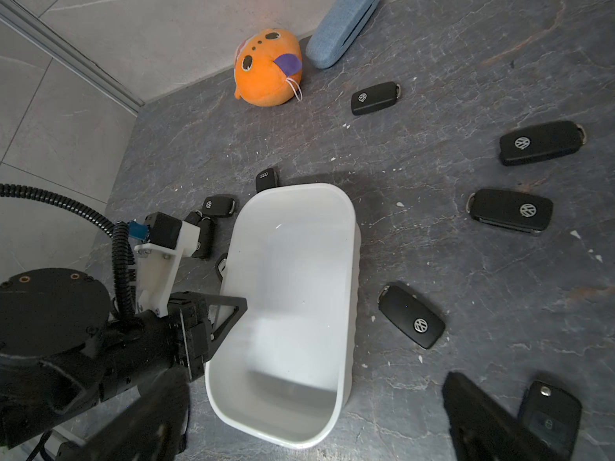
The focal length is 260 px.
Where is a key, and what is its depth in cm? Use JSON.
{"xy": [553, 140], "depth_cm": 26.1}
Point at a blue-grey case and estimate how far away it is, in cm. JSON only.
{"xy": [341, 25], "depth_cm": 41.4}
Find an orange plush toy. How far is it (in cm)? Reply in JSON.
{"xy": [268, 56], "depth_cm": 38.8}
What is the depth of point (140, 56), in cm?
63.2
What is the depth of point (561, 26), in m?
0.303
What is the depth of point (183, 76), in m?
0.669
